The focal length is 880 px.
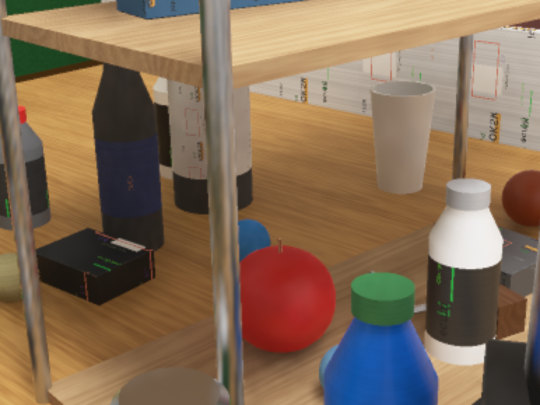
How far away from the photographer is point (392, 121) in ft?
3.16

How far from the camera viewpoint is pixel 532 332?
343mm

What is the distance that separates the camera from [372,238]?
0.88 metres

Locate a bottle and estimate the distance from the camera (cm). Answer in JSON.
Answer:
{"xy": [128, 159], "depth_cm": 81.9}

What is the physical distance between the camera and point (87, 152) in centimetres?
117.0

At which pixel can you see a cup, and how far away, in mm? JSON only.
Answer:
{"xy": [402, 133], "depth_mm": 965}

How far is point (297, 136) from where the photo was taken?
121.4 centimetres

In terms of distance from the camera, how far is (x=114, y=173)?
824mm
